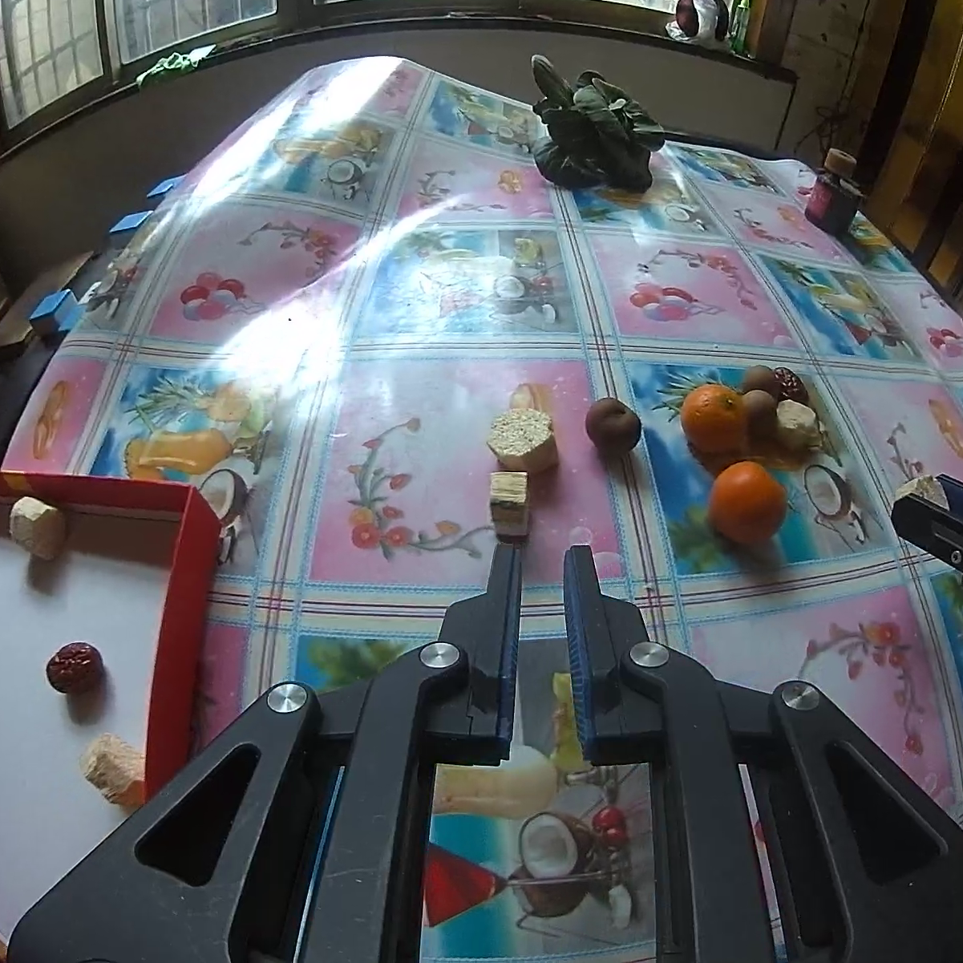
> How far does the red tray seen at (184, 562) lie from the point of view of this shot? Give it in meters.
0.143 meters
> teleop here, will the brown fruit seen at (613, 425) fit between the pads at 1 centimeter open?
nope
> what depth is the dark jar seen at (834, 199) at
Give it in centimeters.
41.3 centimeters
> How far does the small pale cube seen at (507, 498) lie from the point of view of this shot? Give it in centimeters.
18.2 centimeters
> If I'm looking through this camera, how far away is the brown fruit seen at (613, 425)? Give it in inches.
8.4 inches
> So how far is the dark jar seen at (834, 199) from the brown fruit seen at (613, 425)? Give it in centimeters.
43.1 centimeters
